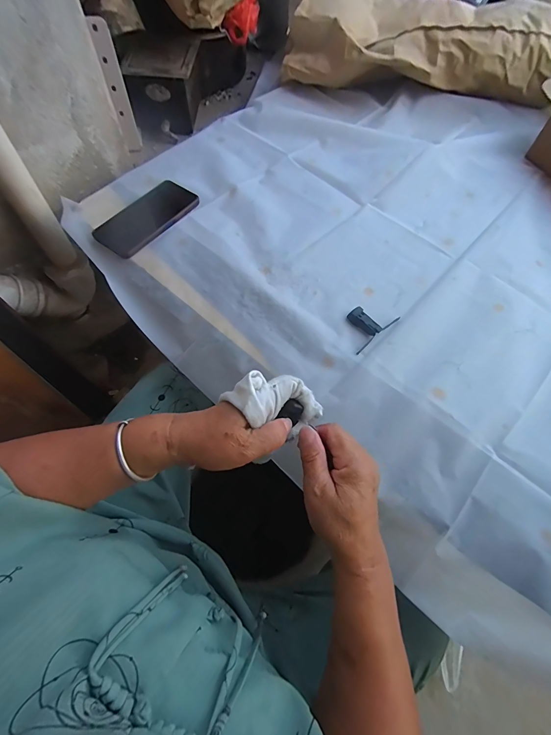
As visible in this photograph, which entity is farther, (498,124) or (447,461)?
(498,124)

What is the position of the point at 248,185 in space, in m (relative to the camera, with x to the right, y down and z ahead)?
(-0.047, -0.316, 0.576)

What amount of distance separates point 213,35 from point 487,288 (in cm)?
71.6

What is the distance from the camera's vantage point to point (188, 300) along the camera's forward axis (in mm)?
463

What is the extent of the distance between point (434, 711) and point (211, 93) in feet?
4.569

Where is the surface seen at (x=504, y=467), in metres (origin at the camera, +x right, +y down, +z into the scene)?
(0.249, 0.109, 0.361)

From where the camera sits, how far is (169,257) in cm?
49.4

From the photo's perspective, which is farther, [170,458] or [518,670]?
[518,670]

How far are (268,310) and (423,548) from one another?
0.323 meters

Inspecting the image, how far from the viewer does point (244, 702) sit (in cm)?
21.8

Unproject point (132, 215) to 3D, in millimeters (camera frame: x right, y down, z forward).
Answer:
(-225, -239, 522)

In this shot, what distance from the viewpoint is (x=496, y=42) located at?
2.075 feet

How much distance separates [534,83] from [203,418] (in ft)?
3.073

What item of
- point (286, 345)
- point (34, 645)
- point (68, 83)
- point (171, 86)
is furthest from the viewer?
point (171, 86)

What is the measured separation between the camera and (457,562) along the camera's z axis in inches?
12.80

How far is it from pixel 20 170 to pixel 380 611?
2.439 feet

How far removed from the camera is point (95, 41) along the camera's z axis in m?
0.513

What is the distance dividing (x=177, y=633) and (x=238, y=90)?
103.2cm

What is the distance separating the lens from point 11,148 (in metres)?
0.503

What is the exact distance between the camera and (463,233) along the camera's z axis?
538 mm

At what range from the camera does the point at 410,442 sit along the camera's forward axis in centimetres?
37.3

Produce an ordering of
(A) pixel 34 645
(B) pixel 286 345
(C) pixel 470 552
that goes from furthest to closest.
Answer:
(B) pixel 286 345
(C) pixel 470 552
(A) pixel 34 645
